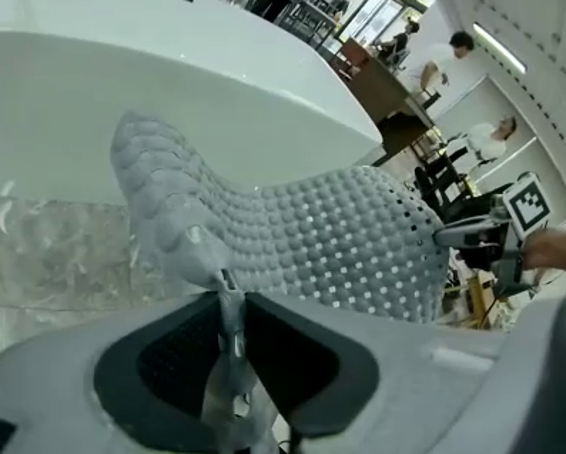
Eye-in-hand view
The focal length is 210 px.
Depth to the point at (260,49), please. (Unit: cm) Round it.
80 cm

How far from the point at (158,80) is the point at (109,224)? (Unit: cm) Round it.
53 cm

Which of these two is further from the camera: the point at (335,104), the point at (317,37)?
the point at (317,37)

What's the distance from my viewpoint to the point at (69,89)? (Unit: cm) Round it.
20 cm

